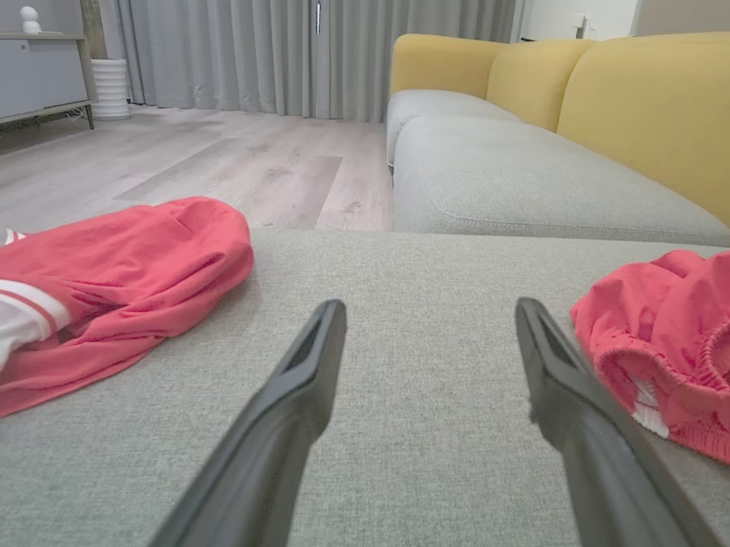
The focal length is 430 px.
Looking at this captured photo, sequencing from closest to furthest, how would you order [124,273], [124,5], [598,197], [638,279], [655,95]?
[638,279]
[124,273]
[598,197]
[655,95]
[124,5]

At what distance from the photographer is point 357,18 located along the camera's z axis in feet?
10.865

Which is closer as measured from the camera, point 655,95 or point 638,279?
point 638,279

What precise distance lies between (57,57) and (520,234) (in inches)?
105.16

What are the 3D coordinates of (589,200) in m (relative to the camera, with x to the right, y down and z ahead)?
(0.382, -0.125, 0.685)

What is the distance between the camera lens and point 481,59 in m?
2.560

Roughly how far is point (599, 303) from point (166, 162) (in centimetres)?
220.4

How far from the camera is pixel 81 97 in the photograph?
8.412ft

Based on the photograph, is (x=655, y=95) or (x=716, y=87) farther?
(x=655, y=95)

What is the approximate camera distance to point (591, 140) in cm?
128.8

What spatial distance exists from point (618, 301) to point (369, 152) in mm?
2434

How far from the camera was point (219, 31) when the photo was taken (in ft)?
11.166

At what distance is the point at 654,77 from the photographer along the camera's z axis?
989 mm

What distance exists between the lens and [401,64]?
8.839 feet

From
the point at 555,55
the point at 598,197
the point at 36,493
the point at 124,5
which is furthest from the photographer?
the point at 124,5

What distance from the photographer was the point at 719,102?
0.756 metres

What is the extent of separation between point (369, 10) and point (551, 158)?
116.76 inches

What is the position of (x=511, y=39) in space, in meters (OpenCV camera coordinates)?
(1.171, -1.885, 3.304)

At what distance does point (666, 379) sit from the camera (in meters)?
0.182

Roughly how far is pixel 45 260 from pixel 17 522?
7.06 inches

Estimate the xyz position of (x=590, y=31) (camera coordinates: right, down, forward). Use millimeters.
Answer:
(1090, -1184, 1938)

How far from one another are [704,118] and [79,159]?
2380 mm

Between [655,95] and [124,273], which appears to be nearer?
[124,273]
